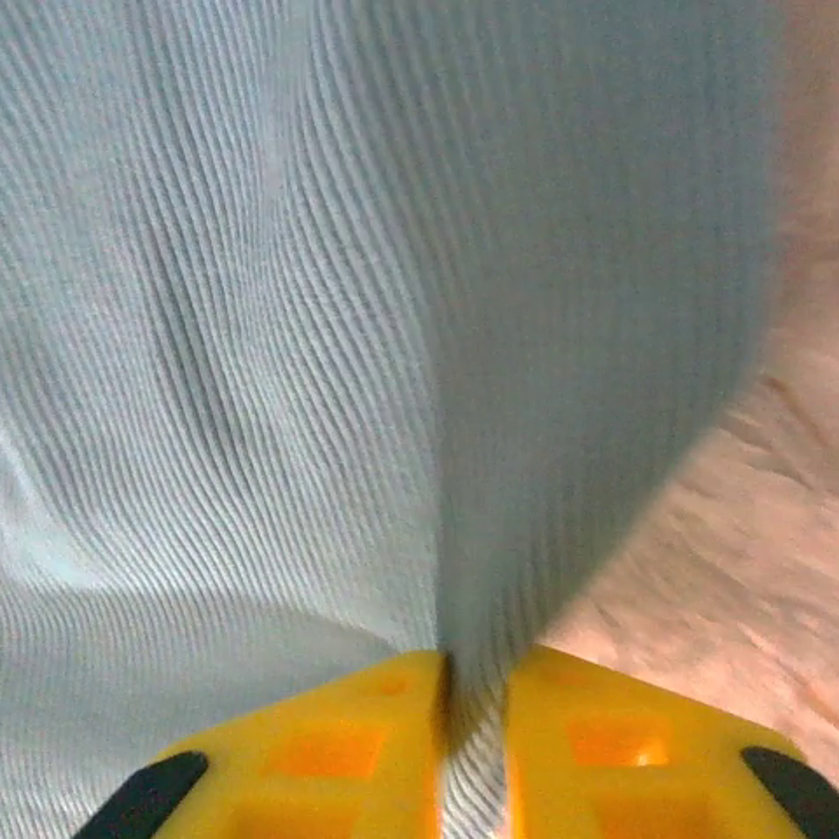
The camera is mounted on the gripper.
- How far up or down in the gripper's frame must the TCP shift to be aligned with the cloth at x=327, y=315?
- Up by 47 millimeters.
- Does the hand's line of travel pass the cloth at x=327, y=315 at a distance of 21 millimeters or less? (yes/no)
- No.
